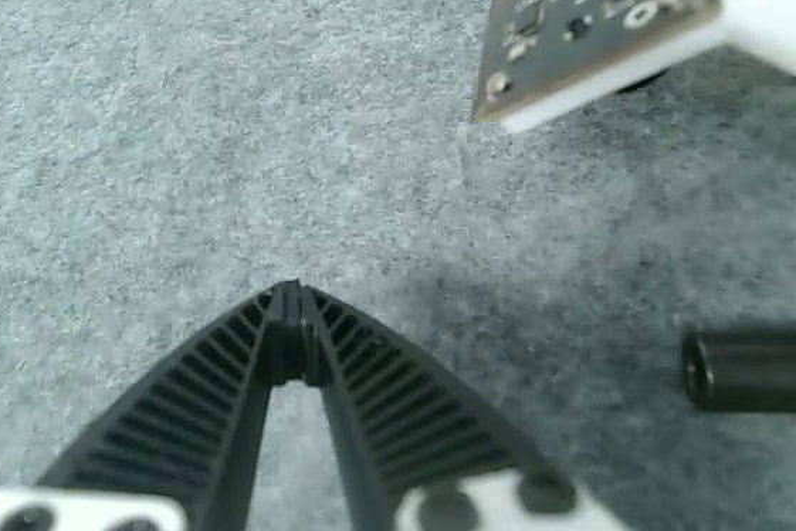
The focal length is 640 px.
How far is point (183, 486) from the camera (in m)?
0.080
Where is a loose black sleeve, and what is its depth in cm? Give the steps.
Location: (739, 371)
Edge pixels: (739, 332), (739, 411)
Size in the image = 411 - 332 = 79 px
True size: about 1.7 cm
Depth = focal length * true size / size in the image = 640 * 1.7 / 79 = 13.8 cm
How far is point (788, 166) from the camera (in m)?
0.173
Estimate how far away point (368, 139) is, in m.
0.208
